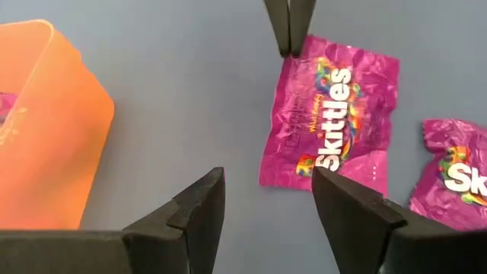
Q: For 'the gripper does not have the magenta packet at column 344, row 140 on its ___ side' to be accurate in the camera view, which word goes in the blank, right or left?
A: Left.
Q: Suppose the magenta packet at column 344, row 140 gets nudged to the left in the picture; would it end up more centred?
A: Yes.
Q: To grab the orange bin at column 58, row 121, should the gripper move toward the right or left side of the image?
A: Left.
